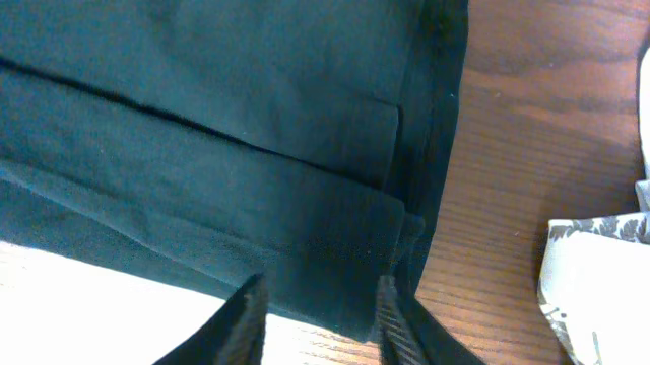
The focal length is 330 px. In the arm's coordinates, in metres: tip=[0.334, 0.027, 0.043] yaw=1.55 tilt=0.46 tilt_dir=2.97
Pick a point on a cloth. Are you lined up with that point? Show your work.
Cloth: pixel (592, 293)
Spot straight below the gripper: (315, 271)
Offset right in the picture ≈ 0.105 m
Offset up in the picture ≈ -0.007 m
Picture right, in the arm's axes = (cos(yaw), sin(yaw)) = (cos(1.55), sin(1.55)) = (0.021, 1.000)
Picture up, in the arm's axes = (-sin(yaw), cos(yaw)) = (-1.000, 0.021)
Move = offset right × picture right + offset up × picture up = 0.105 × (0.021, 1.000) + (-0.007) × (-1.000, 0.021) = (0.009, 0.105) m
Target = tip + move = (0.334, 0.027) + (0.009, 0.105) = (0.343, 0.132) m
Distance to move = √(0.009² + 0.105²) = 0.105 m
Lined up (within 0.02 m)? 0.105 ≥ 0.02, so no
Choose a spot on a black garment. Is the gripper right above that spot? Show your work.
Black garment: pixel (226, 128)
Spot straight below the gripper: (315, 271)
Offset right in the picture ≈ -0.037 m
Offset up in the picture ≈ 0.058 m
Picture right, in the arm's axes = (cos(yaw), sin(yaw)) = (cos(1.55), sin(1.55)) = (0.021, 1.000)
Picture up, in the arm's axes = (-sin(yaw), cos(yaw)) = (-1.000, 0.021)
Move = offset right × picture right + offset up × picture up = -0.037 × (0.021, 1.000) + 0.058 × (-1.000, 0.021) = (-0.059, -0.036) m
Target = tip + move = (0.334, 0.027) + (-0.059, -0.036) = (0.275, -0.009) m
Distance to move = √((-0.059)² + (-0.036)²) = 0.069 m
Lined up (within 0.02 m)? 0.069 ≥ 0.02, so no
